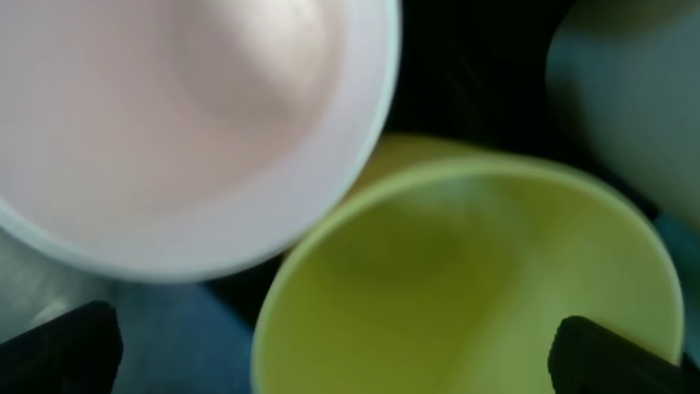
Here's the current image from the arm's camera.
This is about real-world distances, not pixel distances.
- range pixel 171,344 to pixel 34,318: 5.8 centimeters.
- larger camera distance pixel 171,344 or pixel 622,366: Pixel 171,344.
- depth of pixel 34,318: 17.8 centimeters.
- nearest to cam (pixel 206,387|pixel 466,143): Pixel 466,143.
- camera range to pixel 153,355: 18.6 centimeters.
